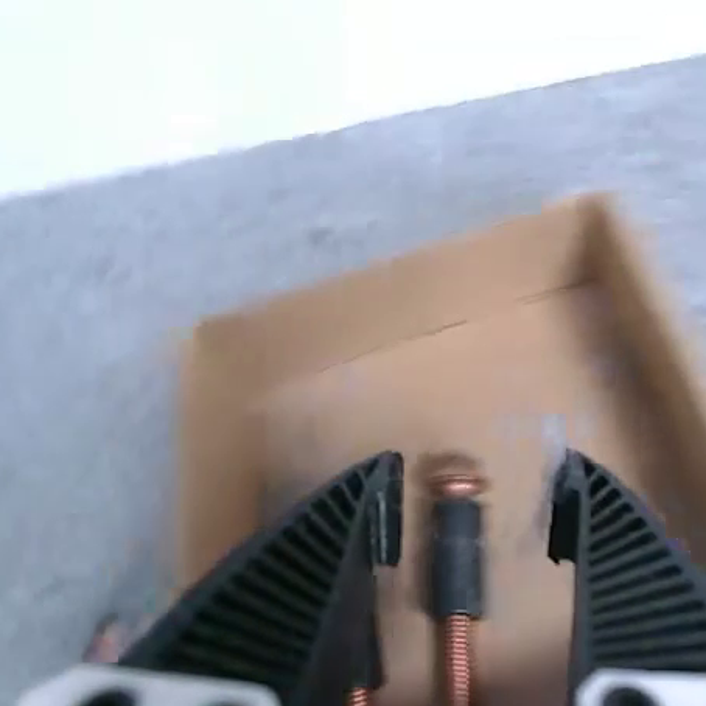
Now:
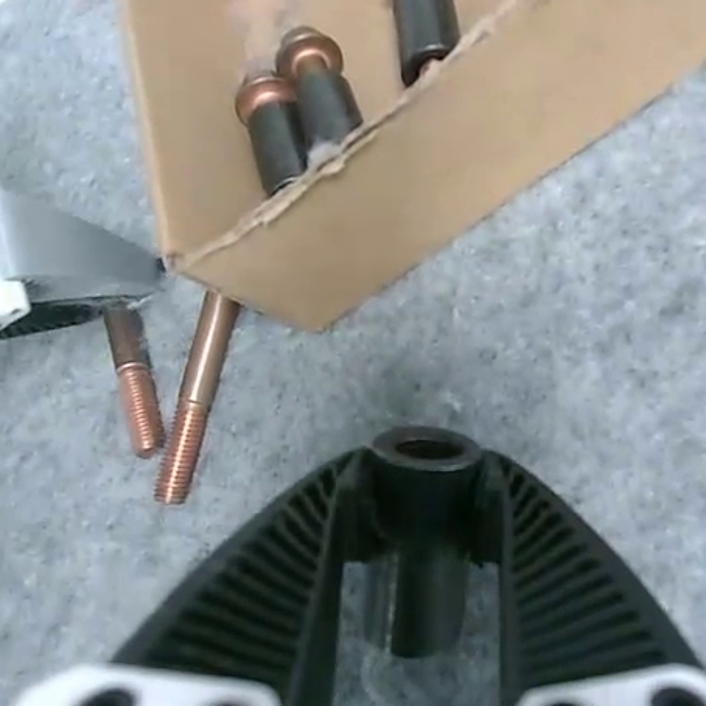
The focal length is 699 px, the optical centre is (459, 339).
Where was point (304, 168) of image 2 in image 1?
hidden
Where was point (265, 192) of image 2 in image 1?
hidden
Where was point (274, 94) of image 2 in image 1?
hidden
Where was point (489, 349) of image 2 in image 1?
out of view
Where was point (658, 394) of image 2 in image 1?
out of view
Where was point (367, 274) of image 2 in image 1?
out of view
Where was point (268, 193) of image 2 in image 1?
hidden
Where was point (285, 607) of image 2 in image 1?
on the gripper
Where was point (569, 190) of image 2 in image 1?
out of view
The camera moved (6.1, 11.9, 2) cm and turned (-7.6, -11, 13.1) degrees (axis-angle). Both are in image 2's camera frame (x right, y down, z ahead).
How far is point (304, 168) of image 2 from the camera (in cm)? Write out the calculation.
Same point in image 1: hidden, so can't triangulate
Depth by eye ~ 20.3 cm
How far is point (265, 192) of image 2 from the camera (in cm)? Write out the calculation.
Same point in image 1: hidden, so can't triangulate
Depth by eye ~ 21.0 cm
